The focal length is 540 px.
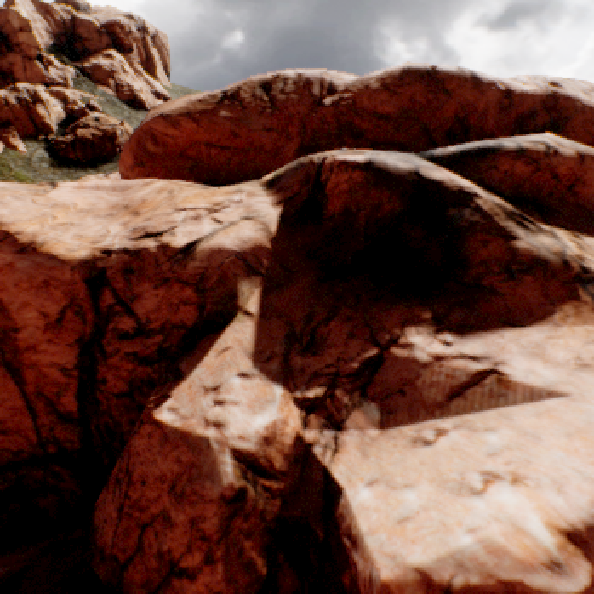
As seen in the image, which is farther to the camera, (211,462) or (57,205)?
(57,205)

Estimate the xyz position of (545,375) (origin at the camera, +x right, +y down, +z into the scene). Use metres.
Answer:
(5.42, 1.64, 12.27)

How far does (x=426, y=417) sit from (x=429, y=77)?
50.1ft

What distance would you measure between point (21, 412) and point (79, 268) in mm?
4683

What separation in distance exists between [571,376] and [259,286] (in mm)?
8243

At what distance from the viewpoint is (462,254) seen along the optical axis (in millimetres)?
15828

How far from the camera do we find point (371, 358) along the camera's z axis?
13.9 metres

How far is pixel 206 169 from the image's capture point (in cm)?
2459

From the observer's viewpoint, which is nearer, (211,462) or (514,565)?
(514,565)

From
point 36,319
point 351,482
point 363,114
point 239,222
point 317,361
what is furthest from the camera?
point 363,114

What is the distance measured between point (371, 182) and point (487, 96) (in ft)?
27.3

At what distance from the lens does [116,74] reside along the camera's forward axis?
75.9 meters

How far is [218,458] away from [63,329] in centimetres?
719

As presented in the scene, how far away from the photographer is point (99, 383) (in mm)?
15734

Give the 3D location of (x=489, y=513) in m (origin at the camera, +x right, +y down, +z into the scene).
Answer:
(3.06, 3.39, 9.19)

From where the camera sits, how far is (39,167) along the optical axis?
180ft

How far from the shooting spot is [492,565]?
27.9ft

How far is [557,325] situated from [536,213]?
15.8ft

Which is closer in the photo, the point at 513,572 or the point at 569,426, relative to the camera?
the point at 513,572

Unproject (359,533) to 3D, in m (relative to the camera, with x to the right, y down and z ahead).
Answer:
(1.10, 4.11, 10.14)

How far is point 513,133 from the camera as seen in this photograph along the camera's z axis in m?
21.6

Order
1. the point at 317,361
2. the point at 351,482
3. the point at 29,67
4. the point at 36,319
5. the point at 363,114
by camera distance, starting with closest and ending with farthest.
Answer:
the point at 351,482, the point at 317,361, the point at 36,319, the point at 363,114, the point at 29,67

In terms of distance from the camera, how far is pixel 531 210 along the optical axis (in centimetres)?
1736
